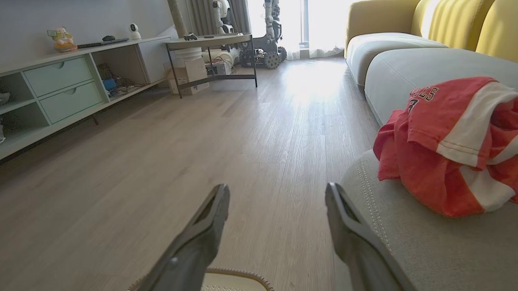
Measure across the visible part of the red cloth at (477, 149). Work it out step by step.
Real size ≈ 15.0 cm
Endpoints: (444, 214), (509, 88)
Size in the image = √((509 - 444)² + (214 - 88)²) = 142 px
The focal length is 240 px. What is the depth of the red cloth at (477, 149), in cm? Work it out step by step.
Depth = focal length · real size / size in the image = 240 · 15.0 / 142 = 25.4 cm
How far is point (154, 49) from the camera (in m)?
2.21
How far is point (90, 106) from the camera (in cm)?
164.4
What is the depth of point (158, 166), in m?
1.23
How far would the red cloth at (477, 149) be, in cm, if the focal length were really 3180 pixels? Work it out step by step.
Depth = focal length · real size / size in the image = 3180 · 15.0 / 142 = 335.9 cm
